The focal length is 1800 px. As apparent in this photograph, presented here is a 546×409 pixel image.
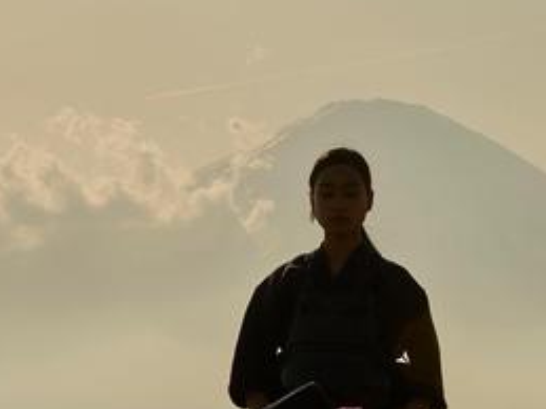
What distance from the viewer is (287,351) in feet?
41.7

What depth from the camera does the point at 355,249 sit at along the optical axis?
12.6 meters

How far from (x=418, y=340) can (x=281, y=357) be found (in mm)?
992

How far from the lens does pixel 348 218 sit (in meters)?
12.5

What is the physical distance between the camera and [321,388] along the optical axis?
38.9 feet

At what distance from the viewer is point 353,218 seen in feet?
41.0

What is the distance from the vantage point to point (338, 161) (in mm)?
12561

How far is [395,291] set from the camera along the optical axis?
41.4ft

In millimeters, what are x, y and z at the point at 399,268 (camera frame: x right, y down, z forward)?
(900, 458, 12820)

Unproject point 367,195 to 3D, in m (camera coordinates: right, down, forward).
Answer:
(0.66, -0.07, 12.51)

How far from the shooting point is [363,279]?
41.3 feet

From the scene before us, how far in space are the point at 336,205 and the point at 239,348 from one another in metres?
1.31

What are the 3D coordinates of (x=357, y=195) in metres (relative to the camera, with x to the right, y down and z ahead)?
(0.58, -0.06, 12.43)

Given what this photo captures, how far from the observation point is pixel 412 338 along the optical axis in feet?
41.4
